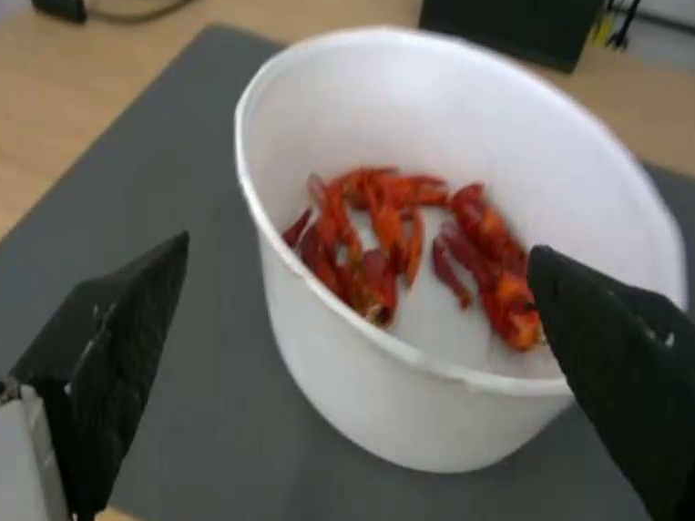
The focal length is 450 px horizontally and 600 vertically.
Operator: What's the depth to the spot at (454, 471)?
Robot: 23.9 cm
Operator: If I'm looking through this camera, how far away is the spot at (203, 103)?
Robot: 41.2 cm
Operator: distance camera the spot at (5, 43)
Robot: 42.0 cm
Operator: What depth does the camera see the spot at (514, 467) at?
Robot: 26.2 cm
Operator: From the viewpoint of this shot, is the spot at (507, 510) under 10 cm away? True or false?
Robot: false
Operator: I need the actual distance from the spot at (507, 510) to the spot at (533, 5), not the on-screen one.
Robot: 46.3 cm
